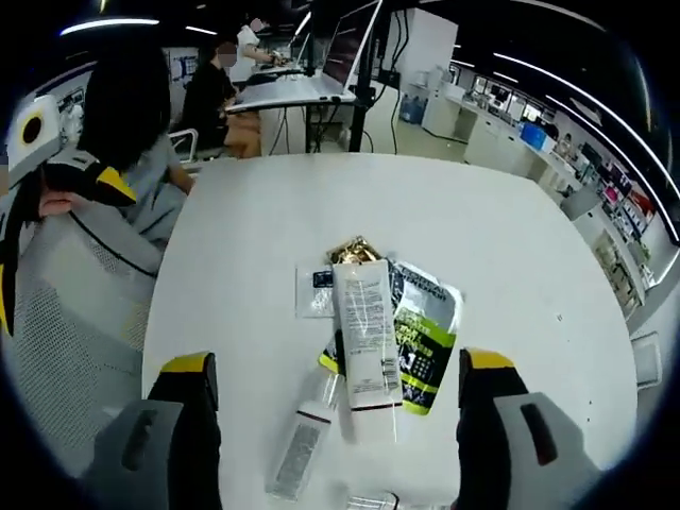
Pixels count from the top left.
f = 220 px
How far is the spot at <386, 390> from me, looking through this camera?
In this image, the depth of the spot at <386, 390> is roughly 14.8cm.
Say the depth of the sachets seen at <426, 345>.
From the lens, the sachets seen at <426, 345> are about 20.3cm away.
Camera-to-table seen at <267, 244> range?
From the lens, the table seen at <267, 244> is about 27.3cm away.
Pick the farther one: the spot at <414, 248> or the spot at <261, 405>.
Out of the spot at <414, 248> and the spot at <261, 405>, the one further from the camera is the spot at <414, 248>.
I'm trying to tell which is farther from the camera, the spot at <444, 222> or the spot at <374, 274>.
In this photo, of the spot at <444, 222> and the spot at <374, 274>, the more distant one is the spot at <444, 222>.
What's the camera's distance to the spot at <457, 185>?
Relative to the camera, the spot at <457, 185> sits at a depth of 43.9cm.
